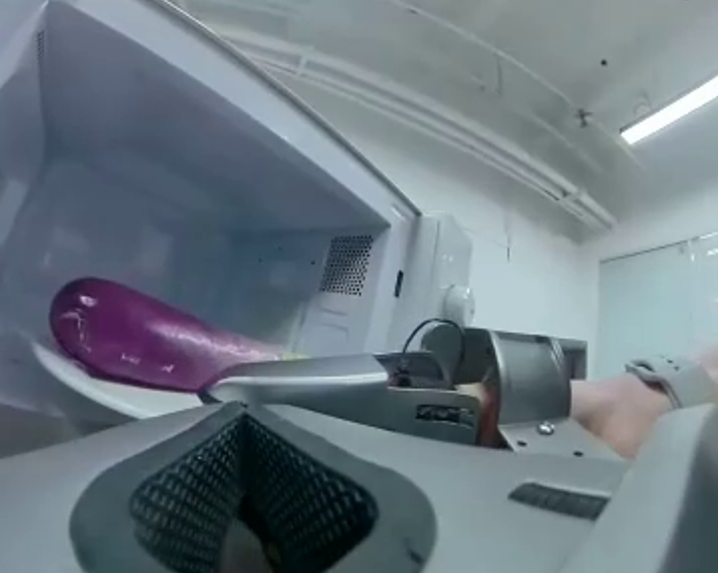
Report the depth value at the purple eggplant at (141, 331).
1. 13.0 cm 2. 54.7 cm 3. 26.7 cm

1. 13.0 cm

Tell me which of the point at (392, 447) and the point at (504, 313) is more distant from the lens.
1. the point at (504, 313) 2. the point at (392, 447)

1. the point at (504, 313)

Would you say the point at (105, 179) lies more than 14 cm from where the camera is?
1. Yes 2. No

1. Yes

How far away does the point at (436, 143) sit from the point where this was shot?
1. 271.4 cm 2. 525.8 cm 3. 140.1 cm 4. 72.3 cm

1. 271.4 cm

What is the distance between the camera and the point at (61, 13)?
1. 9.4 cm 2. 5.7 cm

2. 5.7 cm

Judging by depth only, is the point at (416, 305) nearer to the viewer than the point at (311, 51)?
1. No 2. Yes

2. Yes

